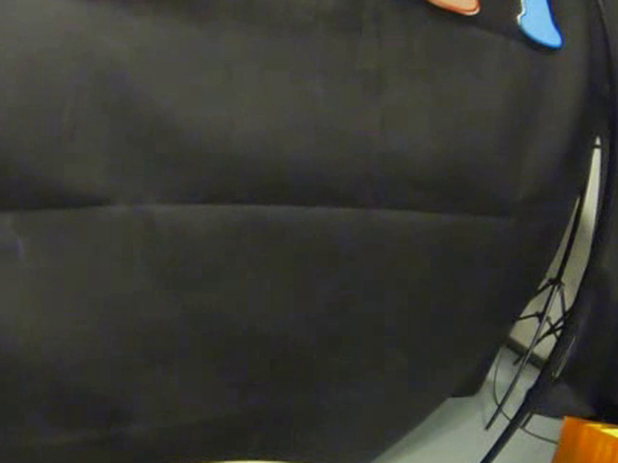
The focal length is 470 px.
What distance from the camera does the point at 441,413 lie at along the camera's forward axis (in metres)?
1.121

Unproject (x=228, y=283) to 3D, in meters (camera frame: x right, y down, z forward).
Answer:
(-0.101, 0.075, 0.566)

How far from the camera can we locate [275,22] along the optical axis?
508 millimetres

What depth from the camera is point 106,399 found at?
530mm

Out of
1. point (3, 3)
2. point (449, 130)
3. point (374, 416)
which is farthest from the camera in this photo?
point (374, 416)

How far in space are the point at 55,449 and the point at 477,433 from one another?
1.025m

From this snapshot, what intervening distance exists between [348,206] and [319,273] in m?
0.107

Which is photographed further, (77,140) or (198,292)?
(198,292)

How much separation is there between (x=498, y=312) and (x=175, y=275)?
26.15 inches

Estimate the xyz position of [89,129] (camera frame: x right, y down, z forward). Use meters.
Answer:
(-0.223, -0.131, 0.436)

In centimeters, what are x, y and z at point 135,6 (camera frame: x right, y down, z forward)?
(-15.7, -28.7, 42.3)

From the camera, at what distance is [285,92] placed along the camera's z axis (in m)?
0.537

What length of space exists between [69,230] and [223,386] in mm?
339

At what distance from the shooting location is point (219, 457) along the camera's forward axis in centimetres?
66.5

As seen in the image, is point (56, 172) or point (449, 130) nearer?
point (56, 172)

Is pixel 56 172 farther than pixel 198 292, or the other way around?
pixel 198 292

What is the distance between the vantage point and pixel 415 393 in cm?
83.6

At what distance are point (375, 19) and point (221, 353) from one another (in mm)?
561

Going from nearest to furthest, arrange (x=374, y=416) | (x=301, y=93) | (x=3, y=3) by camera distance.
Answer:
(x=3, y=3), (x=301, y=93), (x=374, y=416)

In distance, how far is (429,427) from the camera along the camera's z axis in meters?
1.070

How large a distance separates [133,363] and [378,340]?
1.246ft

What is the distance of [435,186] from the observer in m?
0.635

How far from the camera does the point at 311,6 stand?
1.717 feet
